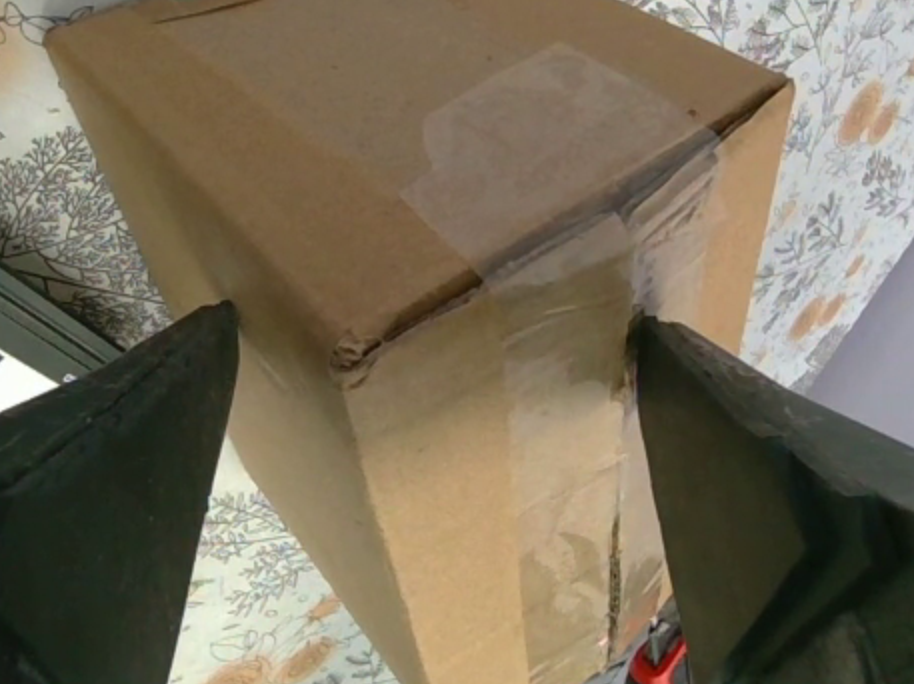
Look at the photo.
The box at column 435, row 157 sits 3.7 cm from the gripper's fingertips.
